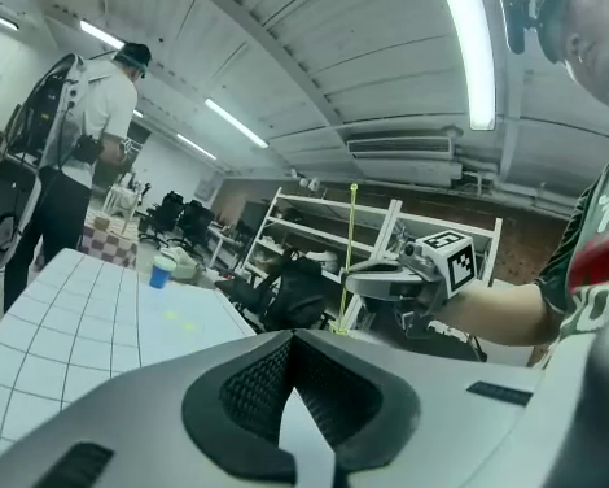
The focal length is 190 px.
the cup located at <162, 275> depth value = 52.8 centimetres
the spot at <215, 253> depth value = 391.9 centimetres
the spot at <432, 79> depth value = 126.3 centimetres
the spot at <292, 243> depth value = 356.6 centimetres
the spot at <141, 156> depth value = 418.0 centimetres
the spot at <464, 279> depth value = 23.1 centimetres
